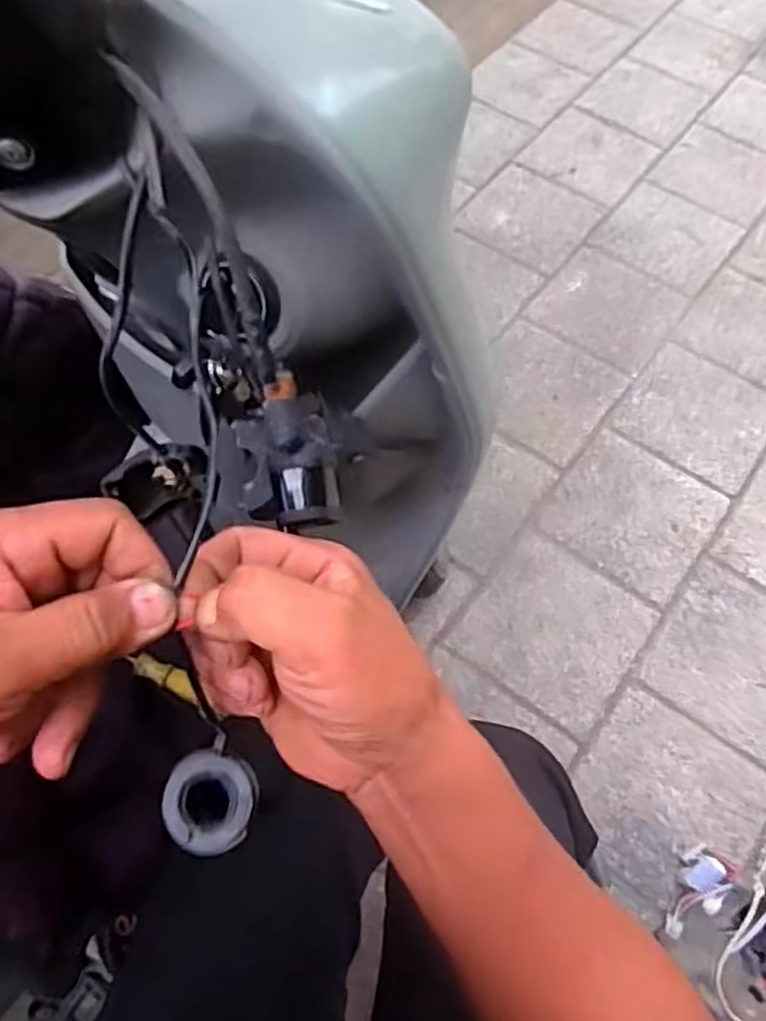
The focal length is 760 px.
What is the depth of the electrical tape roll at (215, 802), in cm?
38.1
